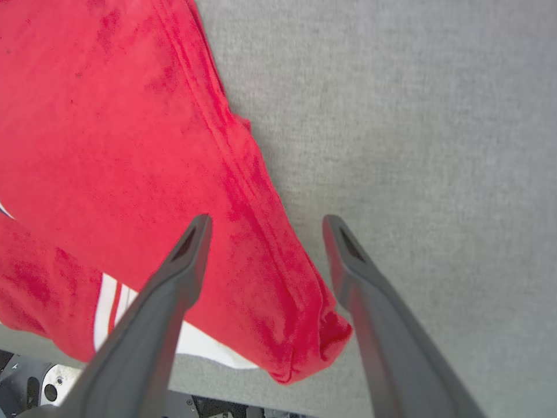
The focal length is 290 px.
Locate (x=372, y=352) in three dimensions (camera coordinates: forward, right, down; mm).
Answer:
(70, 23, 35)

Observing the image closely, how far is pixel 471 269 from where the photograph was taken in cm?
16.3

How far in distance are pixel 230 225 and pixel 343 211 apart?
6.4 centimetres

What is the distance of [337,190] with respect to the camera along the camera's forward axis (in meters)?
0.162

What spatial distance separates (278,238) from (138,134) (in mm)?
100

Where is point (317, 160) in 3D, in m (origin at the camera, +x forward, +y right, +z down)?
(0.162, 0.022, -0.028)

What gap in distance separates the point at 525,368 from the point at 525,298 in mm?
42

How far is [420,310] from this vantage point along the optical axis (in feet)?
0.546

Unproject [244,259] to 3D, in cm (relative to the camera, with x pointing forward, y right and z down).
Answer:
(15.7, -1.9, 2.8)

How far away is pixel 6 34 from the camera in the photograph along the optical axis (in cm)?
16.1

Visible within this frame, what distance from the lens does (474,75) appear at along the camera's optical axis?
0.157 m

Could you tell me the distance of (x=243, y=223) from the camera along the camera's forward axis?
0.157 m

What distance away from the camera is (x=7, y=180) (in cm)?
15.9

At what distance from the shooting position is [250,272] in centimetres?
15.7

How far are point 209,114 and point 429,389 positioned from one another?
148 millimetres

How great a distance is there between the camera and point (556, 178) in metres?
0.157

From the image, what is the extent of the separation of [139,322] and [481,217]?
174mm
